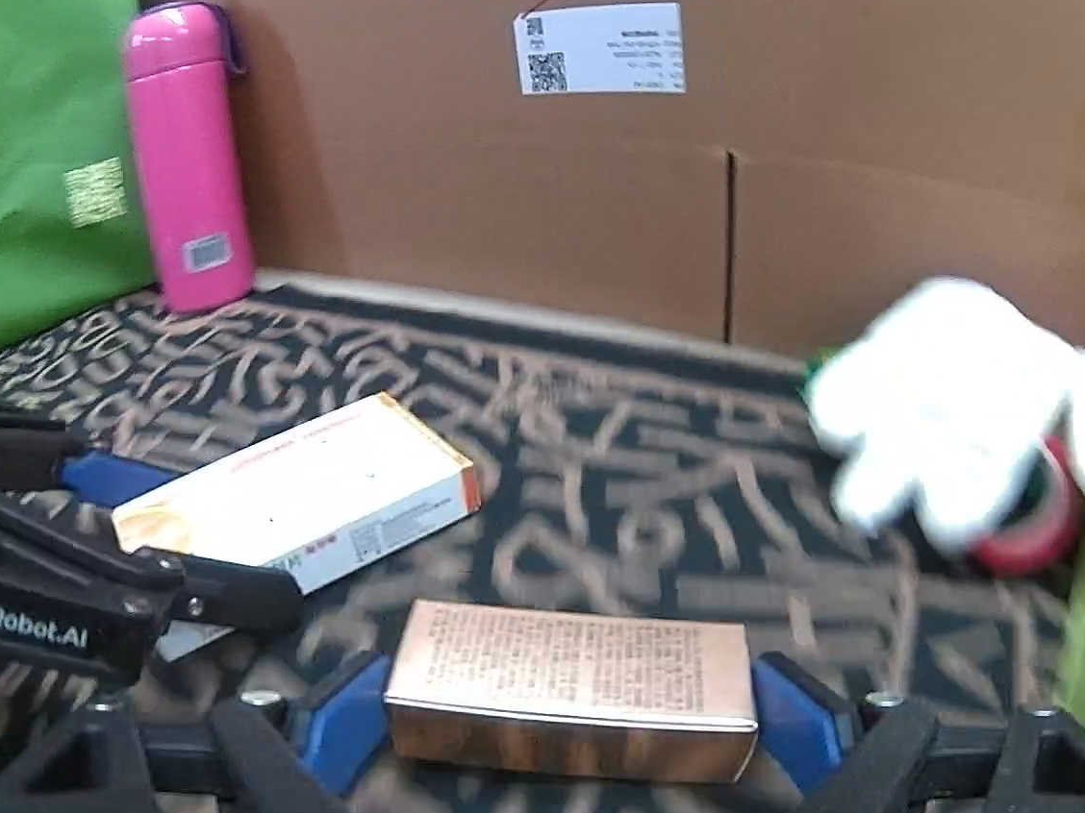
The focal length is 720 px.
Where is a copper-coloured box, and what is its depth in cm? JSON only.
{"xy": [566, 684], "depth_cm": 13.0}
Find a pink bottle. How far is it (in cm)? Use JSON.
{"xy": [185, 156], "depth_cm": 34.4}
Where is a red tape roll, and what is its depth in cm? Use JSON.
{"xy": [1037, 521], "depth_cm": 18.9}
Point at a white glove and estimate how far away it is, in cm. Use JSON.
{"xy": [960, 406], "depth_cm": 19.4}
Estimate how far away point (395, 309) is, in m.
0.370
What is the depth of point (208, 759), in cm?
7.6
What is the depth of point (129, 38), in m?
0.300
